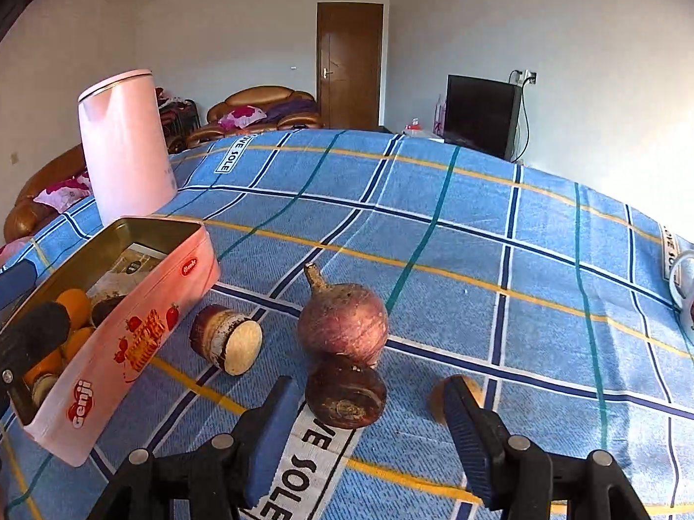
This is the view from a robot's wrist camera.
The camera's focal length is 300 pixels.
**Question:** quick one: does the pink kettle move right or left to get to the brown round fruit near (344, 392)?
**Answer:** right

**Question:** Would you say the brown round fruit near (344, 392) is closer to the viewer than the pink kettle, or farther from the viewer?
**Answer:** closer

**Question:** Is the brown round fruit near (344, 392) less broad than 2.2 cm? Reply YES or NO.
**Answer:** NO

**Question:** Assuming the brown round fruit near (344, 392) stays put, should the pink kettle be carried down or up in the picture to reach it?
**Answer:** down

